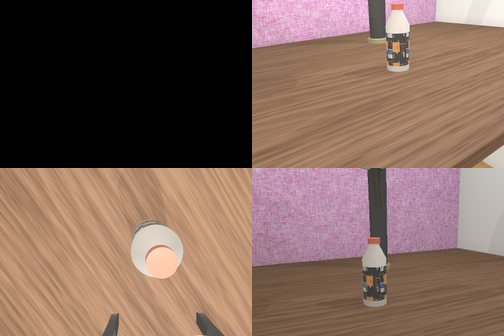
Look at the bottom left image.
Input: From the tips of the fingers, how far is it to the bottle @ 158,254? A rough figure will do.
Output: The bottle @ 158,254 lies roughly 8cm from the fingertips.
